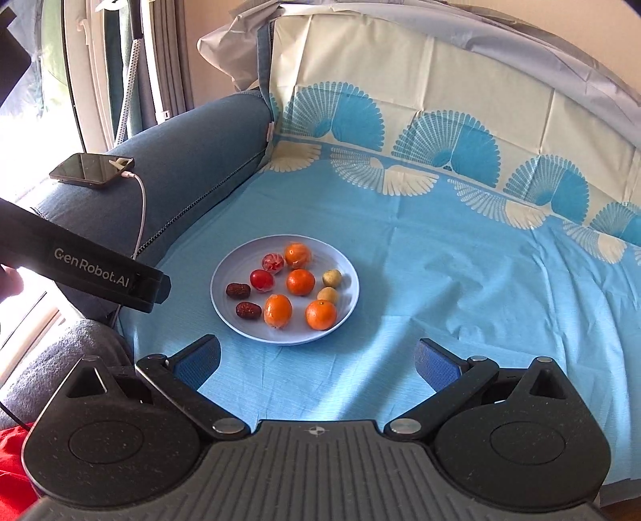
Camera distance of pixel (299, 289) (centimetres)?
~40.1 cm
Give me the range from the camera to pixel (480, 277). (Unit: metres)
~0.449 m
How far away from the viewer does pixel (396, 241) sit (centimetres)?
~51.5 cm
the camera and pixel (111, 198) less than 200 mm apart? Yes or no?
No
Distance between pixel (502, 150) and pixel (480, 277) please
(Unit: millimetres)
~384 mm
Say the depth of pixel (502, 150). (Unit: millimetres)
~594 mm
